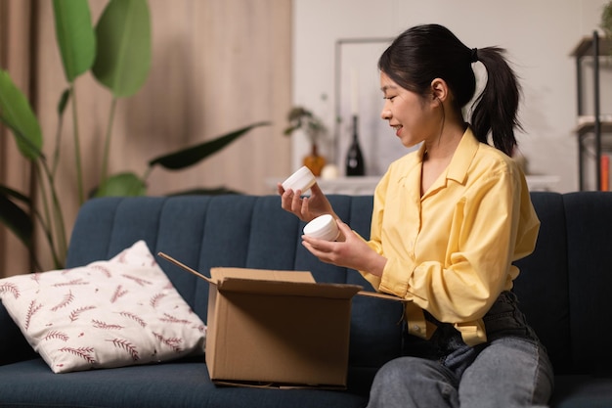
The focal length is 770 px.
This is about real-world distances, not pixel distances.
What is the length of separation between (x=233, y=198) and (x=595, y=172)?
2.41m

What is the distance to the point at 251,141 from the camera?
4.31m

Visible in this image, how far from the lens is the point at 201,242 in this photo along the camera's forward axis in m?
2.18

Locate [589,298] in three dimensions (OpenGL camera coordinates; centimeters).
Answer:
(70, -23, -189)

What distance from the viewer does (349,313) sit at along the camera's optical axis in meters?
1.66

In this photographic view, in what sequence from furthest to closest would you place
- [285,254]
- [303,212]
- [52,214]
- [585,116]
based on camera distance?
[52,214], [585,116], [285,254], [303,212]

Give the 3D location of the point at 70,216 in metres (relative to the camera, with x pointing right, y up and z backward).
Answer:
(-1.33, -0.07, -4.36)

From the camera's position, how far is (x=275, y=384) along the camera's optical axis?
1.62 meters

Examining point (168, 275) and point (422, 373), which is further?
point (168, 275)

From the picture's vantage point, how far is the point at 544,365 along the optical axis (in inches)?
57.7

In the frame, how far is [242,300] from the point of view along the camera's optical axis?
5.22 feet

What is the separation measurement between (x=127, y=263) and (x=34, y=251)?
2479 millimetres

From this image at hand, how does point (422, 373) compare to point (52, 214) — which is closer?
point (422, 373)

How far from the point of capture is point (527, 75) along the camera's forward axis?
4.06 meters

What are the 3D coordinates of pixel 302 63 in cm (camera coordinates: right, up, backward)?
(-2, 77, -424)

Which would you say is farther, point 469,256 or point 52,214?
point 52,214

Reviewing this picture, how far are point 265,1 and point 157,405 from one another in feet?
10.3

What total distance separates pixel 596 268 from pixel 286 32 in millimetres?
2760

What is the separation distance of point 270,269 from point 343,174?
2142mm

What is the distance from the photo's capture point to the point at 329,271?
6.74ft

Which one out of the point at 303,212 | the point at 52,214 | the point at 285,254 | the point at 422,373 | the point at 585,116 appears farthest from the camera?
the point at 52,214

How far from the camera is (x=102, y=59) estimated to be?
12.3 feet

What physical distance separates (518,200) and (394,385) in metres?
0.45
